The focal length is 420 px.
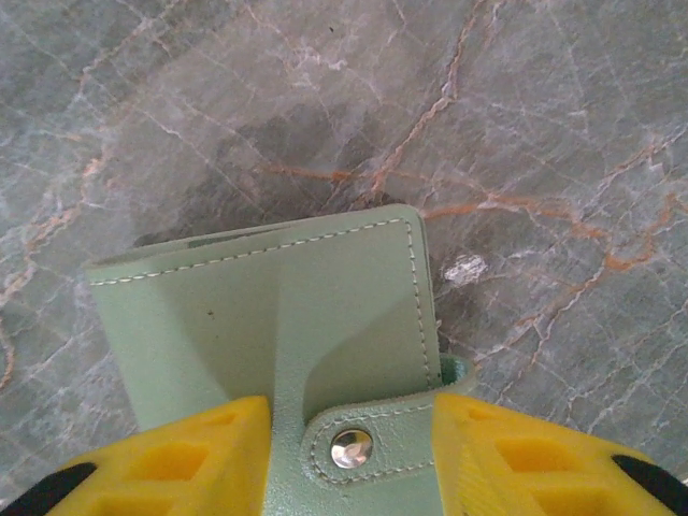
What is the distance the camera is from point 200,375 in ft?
0.295

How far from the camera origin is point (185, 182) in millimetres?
101

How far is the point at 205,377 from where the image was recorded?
3.55 inches

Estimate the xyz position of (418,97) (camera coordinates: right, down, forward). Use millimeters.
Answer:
(17, -38, 101)

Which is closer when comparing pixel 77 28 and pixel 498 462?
pixel 498 462

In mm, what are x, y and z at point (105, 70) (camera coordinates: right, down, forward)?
(-55, -41, 94)

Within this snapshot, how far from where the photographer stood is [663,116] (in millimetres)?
107

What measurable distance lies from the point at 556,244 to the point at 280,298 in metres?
0.076

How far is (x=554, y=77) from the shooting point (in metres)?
0.102

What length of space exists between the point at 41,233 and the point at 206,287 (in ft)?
0.164

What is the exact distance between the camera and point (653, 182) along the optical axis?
11.1cm

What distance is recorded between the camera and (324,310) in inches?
3.56

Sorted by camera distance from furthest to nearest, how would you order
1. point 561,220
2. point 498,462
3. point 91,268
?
point 561,220
point 91,268
point 498,462

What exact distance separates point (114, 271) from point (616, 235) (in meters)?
0.124

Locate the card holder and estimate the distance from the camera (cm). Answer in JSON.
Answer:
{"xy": [269, 312], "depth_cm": 8.9}

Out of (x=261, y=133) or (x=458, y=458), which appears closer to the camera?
(x=458, y=458)

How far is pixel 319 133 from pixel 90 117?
0.173ft

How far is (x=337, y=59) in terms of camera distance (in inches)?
3.83
